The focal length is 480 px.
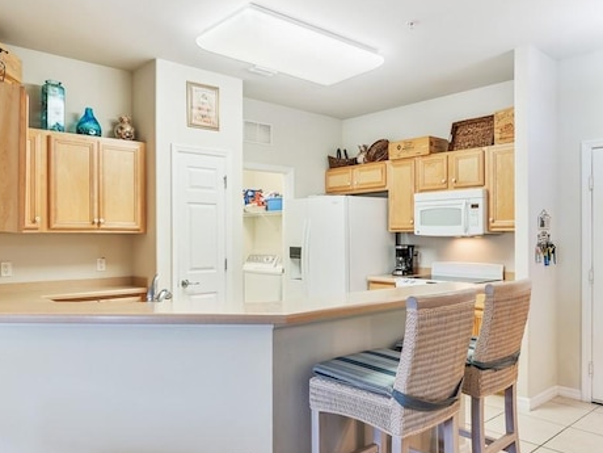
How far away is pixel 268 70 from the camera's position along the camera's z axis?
3900 millimetres

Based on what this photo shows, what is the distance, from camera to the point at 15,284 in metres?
3.73

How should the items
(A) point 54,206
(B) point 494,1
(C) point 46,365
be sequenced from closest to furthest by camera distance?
(C) point 46,365 → (B) point 494,1 → (A) point 54,206

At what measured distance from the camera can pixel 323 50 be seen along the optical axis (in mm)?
3322

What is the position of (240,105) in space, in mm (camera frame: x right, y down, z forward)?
(-560, -1117, 4483)

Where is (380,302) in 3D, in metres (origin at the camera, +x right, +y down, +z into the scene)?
(0.35, 0.33, 2.06)

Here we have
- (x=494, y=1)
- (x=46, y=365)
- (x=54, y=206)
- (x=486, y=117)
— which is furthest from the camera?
(x=486, y=117)

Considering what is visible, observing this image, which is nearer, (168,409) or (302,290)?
(168,409)

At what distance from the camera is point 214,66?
413 centimetres

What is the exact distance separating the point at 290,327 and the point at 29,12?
108 inches

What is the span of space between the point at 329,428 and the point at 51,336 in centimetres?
118

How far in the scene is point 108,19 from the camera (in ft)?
10.6

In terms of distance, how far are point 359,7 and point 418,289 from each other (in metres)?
1.78

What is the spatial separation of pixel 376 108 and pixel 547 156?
2.15 metres

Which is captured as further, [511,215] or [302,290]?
[302,290]

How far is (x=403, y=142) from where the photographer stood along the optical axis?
493 cm

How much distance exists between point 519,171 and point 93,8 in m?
3.17

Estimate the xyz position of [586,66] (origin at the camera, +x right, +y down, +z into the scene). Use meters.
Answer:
(2.28, -1.28, 3.74)

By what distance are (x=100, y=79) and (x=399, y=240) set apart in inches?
132

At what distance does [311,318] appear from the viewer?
5.89 feet

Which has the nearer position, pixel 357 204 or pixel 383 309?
pixel 383 309

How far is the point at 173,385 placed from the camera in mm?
1860

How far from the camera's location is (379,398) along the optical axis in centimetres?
168
